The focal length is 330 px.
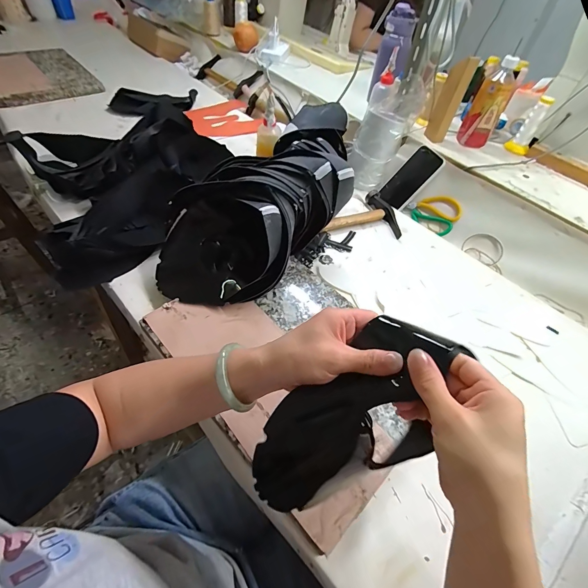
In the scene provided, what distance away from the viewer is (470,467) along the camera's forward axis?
0.21 meters

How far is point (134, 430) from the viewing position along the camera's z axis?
325 millimetres

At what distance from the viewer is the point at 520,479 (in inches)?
8.09

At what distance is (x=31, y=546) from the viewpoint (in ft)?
0.71

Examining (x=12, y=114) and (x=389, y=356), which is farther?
(x=12, y=114)

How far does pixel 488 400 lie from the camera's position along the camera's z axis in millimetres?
230

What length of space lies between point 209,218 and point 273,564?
51.2 centimetres

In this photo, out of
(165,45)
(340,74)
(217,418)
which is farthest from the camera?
(165,45)

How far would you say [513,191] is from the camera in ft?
2.33

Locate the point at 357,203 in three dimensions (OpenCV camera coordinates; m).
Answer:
(0.151, -0.214, 0.772)

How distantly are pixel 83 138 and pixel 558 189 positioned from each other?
1.03m

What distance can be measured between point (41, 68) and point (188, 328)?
116.0cm

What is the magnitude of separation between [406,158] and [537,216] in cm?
31.4

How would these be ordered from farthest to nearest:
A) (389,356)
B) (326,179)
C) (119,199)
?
1. (119,199)
2. (326,179)
3. (389,356)

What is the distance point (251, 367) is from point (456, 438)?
0.17 metres

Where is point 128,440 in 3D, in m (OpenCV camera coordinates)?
(-0.170, 0.150, 0.335)

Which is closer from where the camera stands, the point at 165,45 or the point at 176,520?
the point at 176,520

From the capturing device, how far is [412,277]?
2.076 feet

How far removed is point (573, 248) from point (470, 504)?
2.141 feet

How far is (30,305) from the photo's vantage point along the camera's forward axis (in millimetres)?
1318

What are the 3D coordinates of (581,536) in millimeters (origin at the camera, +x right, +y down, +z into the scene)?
(340, 286, 386)

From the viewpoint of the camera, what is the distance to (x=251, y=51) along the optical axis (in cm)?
111.8
